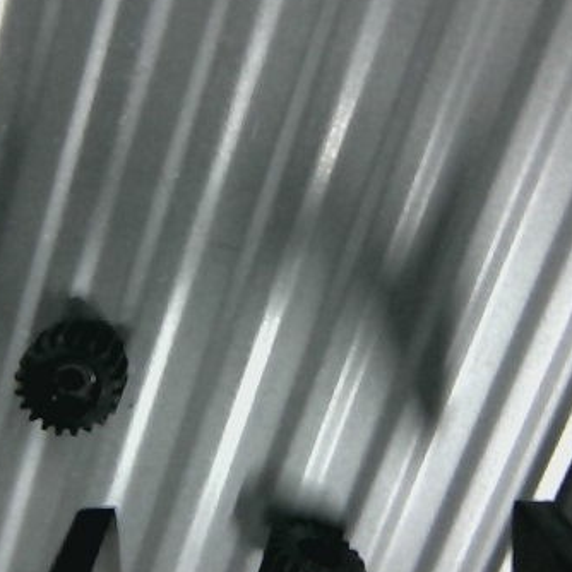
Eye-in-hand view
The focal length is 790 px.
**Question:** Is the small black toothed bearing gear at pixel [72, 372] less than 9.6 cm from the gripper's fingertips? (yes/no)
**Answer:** Yes.

